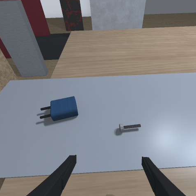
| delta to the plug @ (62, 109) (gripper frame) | Left: 3.0 inches, up: 1.5 inches, forward: 3.3 inches |
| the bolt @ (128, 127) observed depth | 7.7 inches |
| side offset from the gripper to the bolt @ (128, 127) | Right: 1.1 inches |
